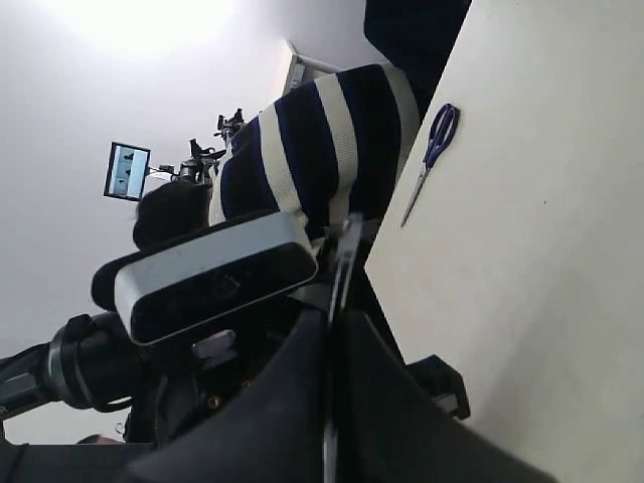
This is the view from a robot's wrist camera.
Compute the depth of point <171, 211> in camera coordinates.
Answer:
Maybe 1227 millimetres.
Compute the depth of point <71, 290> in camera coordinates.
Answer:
Maybe 2476 millimetres.
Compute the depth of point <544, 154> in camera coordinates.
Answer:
Maybe 420 millimetres.
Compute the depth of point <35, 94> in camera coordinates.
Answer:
Maybe 2259 millimetres.
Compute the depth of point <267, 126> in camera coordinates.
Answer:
Maybe 1156 millimetres.
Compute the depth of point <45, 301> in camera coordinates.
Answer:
Maybe 2455 millimetres.
